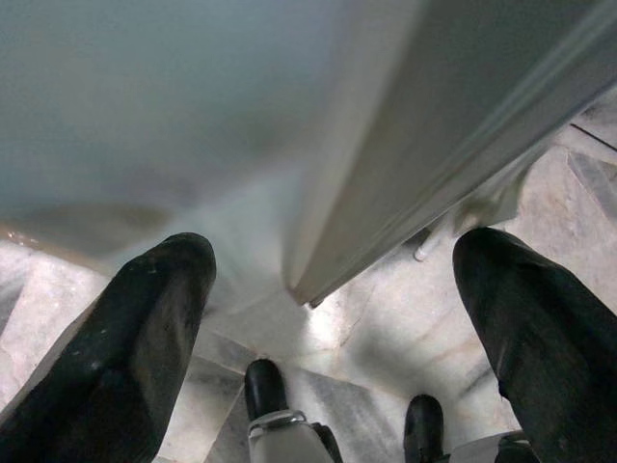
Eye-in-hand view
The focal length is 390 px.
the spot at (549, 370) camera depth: 6.6 cm
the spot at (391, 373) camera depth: 68.0 cm
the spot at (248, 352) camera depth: 66.5 cm
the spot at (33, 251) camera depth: 67.7 cm
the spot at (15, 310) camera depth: 65.1 cm
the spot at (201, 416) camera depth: 63.4 cm
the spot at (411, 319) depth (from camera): 70.5 cm
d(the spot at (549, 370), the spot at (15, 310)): 79.7 cm
